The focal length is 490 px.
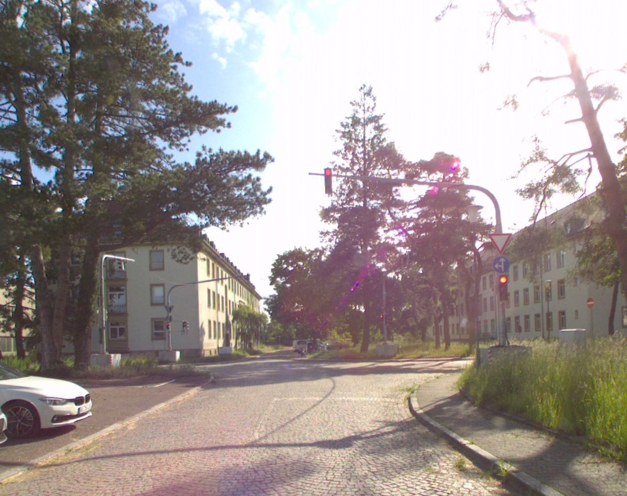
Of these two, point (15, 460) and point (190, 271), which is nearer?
point (15, 460)

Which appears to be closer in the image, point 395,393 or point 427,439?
point 427,439

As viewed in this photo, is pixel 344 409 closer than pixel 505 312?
Yes

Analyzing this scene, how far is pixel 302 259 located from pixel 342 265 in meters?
18.5

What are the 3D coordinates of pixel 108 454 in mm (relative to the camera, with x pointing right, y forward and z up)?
(-3041, 6766, -2984)

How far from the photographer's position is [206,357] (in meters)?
45.7

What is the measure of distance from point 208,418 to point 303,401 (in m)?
2.96

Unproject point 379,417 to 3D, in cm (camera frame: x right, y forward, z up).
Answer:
(135, 944, -337)

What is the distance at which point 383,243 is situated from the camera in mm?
38933

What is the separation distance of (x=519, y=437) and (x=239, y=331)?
63118 millimetres

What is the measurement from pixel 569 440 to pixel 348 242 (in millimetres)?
40807

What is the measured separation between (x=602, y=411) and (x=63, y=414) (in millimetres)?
8576

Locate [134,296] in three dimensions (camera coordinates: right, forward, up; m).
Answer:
(-18.16, 49.26, -4.97)

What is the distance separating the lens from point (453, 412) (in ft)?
30.3

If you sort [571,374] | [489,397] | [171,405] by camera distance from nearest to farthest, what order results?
[571,374] → [489,397] → [171,405]

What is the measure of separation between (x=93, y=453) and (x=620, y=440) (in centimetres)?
707

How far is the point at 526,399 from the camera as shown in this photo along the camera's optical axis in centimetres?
830

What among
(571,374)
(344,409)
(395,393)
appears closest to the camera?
(571,374)

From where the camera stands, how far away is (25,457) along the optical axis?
6.78 m

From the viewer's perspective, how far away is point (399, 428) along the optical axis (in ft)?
27.2

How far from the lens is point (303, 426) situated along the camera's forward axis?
8.31 meters

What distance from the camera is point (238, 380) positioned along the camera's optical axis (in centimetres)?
1945

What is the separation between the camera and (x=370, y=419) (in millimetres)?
9121
